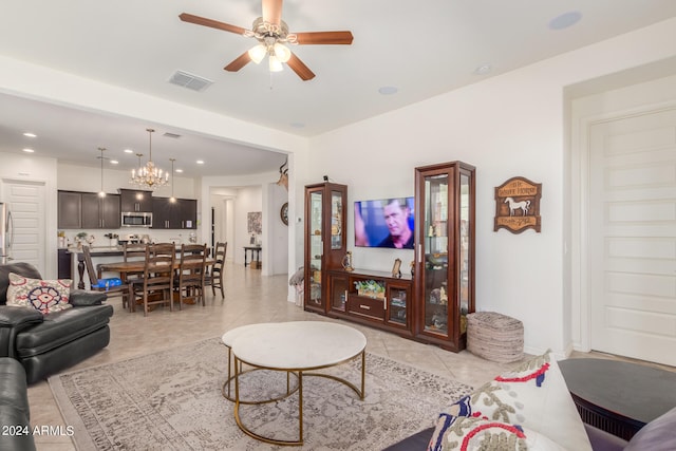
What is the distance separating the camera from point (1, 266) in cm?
339

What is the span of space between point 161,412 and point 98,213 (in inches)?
303

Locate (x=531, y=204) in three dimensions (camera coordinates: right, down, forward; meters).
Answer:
(1.96, -0.21, 3.38)

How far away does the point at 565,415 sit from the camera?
934mm

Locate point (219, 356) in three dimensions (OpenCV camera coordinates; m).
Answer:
(-1.20, 1.32, 3.38)

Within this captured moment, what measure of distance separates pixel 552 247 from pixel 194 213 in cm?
931

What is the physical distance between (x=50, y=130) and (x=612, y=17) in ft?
24.1

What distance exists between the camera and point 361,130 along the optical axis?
16.6ft

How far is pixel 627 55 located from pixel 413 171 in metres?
2.26

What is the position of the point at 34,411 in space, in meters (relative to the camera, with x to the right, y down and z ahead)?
(-2.14, 1.31, 2.36)

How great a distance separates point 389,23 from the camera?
2.70 m

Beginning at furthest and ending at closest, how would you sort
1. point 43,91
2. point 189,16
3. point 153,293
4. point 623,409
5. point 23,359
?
point 153,293 > point 43,91 > point 23,359 > point 189,16 > point 623,409

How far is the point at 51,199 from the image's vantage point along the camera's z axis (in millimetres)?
7395

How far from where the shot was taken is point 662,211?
3.14m

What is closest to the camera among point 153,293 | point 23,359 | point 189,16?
point 189,16

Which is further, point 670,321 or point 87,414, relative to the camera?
point 670,321

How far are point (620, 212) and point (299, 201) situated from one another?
4.29m

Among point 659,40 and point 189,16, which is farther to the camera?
point 659,40

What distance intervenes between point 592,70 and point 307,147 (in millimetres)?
4113

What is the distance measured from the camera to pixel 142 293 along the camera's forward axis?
521 cm

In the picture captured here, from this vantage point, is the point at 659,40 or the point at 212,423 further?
the point at 659,40

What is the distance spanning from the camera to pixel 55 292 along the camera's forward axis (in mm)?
3328

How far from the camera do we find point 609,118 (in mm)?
3406
